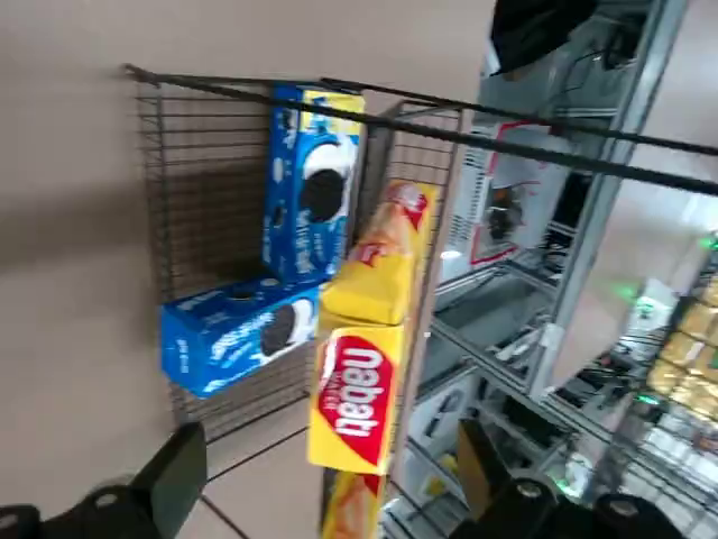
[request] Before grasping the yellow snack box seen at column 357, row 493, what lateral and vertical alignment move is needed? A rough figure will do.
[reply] Right by 5 mm, then down by 138 mm
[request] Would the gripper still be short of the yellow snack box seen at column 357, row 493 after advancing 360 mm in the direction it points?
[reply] No
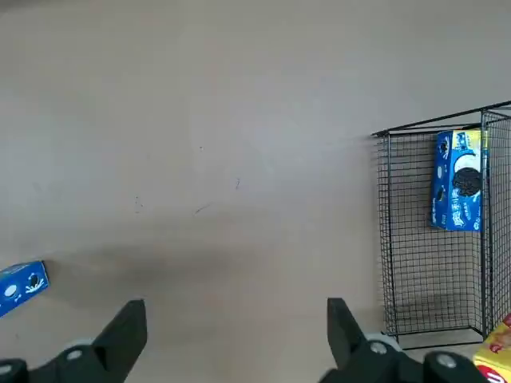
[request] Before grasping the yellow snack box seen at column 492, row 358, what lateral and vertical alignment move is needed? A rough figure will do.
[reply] Right by 273 mm, then down by 153 mm
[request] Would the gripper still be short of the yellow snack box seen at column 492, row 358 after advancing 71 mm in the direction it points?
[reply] Yes
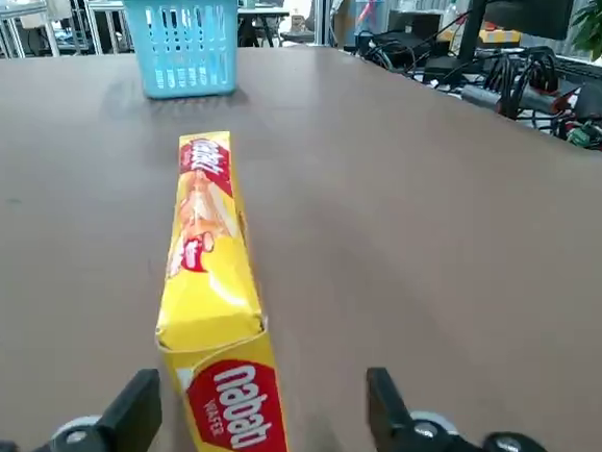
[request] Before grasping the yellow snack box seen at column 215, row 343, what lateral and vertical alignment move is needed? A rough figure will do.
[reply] Left by 14 mm, then up by 23 mm
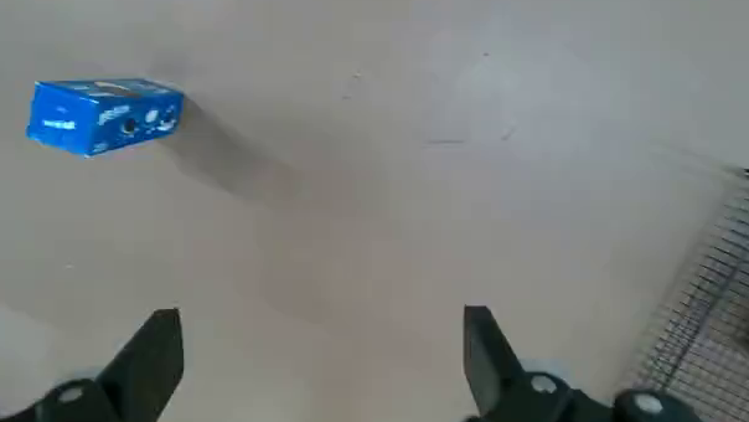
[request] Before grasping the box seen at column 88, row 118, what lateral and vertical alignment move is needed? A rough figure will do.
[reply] Left by 229 mm, then up by 44 mm
